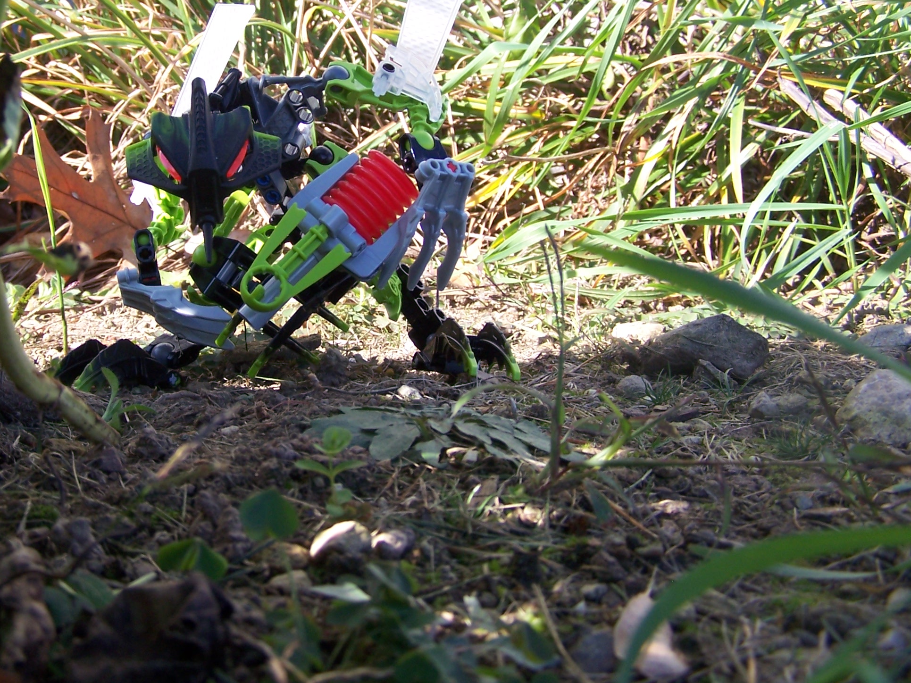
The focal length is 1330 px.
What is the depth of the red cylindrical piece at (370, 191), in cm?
53.0
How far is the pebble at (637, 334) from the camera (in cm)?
63.6
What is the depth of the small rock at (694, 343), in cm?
54.7
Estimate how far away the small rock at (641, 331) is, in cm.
63.6
